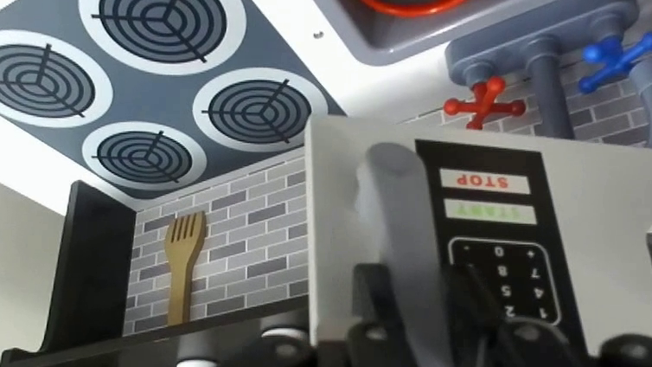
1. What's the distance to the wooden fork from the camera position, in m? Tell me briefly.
0.646 m.
